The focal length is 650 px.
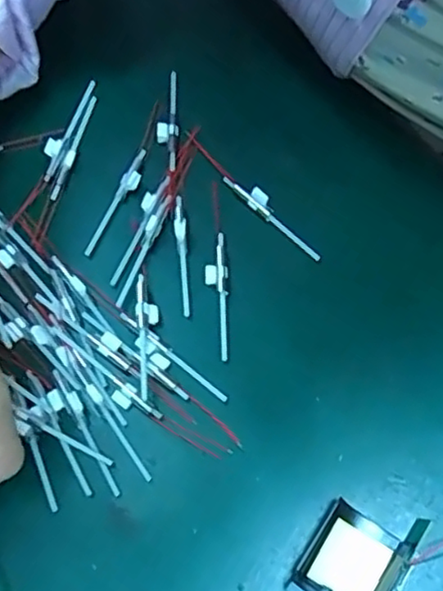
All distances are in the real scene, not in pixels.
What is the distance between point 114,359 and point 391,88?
0.538ft

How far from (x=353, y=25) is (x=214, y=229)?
0.104 metres

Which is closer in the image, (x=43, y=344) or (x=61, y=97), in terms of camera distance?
(x=43, y=344)

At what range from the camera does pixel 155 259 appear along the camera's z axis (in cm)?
29.9

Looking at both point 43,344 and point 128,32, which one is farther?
point 128,32

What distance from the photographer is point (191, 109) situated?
330 mm

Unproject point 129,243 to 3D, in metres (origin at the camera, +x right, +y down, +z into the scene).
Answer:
(-0.042, -0.024, 0.304)

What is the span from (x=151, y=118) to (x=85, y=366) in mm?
129

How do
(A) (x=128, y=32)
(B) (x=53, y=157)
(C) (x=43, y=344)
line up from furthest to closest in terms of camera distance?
(A) (x=128, y=32) > (B) (x=53, y=157) > (C) (x=43, y=344)

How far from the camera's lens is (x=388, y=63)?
0.268 m

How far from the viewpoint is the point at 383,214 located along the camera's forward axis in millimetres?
320

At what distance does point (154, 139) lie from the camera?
12.71 inches

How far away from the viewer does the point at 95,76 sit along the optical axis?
341mm

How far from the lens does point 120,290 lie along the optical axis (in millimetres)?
294

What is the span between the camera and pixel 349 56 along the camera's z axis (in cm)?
27.4

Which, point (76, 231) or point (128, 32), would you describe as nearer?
point (76, 231)

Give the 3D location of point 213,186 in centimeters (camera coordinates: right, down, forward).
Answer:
(-0.4, -5.2, 31.5)

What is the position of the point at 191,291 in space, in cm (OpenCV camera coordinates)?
(-1.4, -0.1, 29.3)

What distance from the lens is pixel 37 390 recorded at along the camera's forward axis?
0.909 ft

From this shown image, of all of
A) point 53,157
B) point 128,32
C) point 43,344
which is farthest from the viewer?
point 128,32

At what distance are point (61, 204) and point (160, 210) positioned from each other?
0.048m

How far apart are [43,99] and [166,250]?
4.09 inches

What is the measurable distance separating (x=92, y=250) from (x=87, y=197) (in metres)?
0.028
